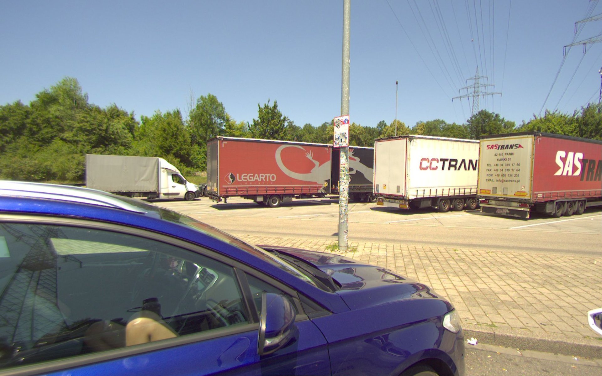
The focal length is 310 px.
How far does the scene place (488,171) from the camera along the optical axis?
52.2 ft

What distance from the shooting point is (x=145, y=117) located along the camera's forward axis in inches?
1751

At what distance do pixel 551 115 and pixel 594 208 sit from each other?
26.8 m

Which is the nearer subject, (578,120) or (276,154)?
(276,154)

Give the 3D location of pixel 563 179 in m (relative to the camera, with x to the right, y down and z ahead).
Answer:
(13.52, -0.52, 16.05)

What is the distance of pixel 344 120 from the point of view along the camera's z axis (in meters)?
6.47

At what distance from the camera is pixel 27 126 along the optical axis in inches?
1494

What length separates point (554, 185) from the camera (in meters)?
15.6

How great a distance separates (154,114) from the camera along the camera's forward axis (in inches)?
1722

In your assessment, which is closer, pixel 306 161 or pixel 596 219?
pixel 596 219

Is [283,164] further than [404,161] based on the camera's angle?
Yes

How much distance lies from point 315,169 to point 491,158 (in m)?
10.1

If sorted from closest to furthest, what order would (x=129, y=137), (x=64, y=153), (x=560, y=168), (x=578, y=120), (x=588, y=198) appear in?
1. (x=560, y=168)
2. (x=588, y=198)
3. (x=64, y=153)
4. (x=578, y=120)
5. (x=129, y=137)

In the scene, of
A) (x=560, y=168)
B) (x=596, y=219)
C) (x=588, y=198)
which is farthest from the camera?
(x=588, y=198)

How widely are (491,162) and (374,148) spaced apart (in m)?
5.93

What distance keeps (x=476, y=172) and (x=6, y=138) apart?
49.4 meters

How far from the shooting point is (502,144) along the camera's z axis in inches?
600

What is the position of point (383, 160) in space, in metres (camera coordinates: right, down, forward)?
(4.47, -1.58, 17.11)

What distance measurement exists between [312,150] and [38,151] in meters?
33.7

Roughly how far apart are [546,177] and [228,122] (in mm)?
35577

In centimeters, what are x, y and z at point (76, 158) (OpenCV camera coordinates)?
(-2128, -291, 2892)

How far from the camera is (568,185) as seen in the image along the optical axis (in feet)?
53.5

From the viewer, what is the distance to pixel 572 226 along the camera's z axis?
40.5ft
